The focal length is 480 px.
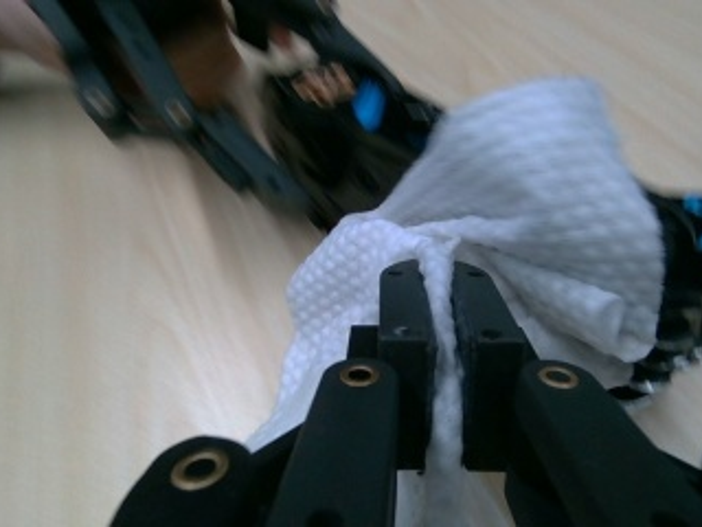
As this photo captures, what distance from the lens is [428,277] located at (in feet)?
0.320

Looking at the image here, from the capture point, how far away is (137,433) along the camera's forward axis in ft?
0.506

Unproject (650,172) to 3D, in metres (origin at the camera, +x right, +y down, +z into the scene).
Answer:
(0.121, -0.037, 0.183)

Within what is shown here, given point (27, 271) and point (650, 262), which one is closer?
point (650, 262)

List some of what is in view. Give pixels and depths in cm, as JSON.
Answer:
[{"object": "white wipe", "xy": [534, 209], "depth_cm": 8.8}]

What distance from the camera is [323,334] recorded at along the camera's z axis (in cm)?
12.3

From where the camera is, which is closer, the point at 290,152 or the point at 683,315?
the point at 683,315

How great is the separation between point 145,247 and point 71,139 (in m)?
0.104

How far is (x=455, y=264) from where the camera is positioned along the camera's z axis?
3.97 inches

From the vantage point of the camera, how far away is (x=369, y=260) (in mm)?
111

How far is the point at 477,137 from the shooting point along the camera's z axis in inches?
3.60

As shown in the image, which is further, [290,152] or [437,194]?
[290,152]

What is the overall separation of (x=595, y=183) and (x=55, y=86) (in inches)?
12.72

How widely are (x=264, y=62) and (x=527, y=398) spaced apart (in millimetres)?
264

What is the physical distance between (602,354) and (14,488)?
17.0 centimetres

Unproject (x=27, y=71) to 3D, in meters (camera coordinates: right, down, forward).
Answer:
(-0.206, -0.123, 0.319)

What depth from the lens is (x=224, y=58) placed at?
23.3 centimetres

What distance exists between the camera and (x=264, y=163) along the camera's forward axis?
0.518ft
